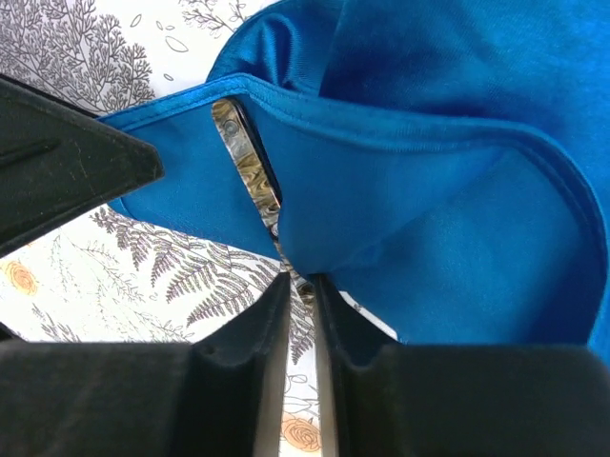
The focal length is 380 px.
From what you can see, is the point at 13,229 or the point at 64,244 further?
the point at 64,244

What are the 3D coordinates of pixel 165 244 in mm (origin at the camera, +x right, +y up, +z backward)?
(-75, -6, -200)

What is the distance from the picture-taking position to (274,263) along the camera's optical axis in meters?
0.182

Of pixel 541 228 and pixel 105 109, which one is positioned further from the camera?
pixel 105 109

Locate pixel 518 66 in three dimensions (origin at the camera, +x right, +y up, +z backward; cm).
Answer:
(6.6, 5.1, -11.4)

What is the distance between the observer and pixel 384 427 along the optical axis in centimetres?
3.9

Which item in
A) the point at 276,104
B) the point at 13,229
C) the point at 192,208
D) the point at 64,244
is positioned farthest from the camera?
the point at 64,244

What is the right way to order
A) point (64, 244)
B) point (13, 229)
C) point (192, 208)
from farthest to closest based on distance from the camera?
point (64, 244) > point (192, 208) > point (13, 229)

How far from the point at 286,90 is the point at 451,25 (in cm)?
5.6

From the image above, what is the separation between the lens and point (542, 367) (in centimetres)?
3.2

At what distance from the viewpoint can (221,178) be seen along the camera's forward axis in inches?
6.39

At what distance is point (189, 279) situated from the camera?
20.4 cm

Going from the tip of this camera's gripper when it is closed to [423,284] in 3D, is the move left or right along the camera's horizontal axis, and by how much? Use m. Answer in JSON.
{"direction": "right", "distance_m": 0.049}

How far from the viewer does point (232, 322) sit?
0.309 feet

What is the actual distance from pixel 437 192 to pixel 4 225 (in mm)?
139

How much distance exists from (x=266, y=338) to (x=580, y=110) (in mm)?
118

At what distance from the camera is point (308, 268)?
0.520ft

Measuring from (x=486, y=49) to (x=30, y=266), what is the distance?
0.283 m

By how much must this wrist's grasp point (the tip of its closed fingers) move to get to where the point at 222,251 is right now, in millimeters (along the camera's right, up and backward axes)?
(-40, 9, -40)

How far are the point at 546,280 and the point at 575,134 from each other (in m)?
0.051

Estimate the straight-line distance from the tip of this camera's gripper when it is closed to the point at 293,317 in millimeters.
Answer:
49

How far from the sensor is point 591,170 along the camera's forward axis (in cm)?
12.0

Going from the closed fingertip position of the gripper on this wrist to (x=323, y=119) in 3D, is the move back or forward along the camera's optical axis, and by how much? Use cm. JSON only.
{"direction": "back", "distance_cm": 1.9}

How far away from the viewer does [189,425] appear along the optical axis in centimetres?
3.6

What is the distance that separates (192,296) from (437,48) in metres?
0.168

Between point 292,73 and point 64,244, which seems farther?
point 64,244

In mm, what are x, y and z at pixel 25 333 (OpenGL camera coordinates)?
(-212, -77, -280)
